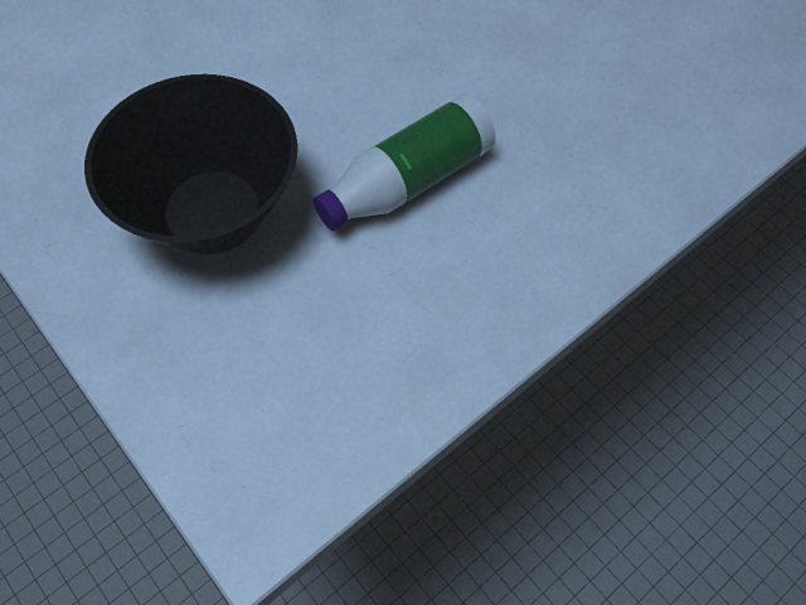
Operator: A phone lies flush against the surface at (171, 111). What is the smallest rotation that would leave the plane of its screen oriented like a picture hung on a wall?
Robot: 26 degrees
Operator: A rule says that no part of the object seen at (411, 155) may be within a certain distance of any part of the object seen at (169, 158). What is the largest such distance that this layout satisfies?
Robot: 2.7cm
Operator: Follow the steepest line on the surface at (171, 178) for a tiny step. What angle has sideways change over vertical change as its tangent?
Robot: 28 degrees
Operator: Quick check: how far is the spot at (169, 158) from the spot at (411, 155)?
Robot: 19.7cm
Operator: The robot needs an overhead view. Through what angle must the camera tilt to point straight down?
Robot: 28 degrees
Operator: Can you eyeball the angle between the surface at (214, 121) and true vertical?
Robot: 26 degrees
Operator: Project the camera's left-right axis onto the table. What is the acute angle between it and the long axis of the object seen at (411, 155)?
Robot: 37 degrees
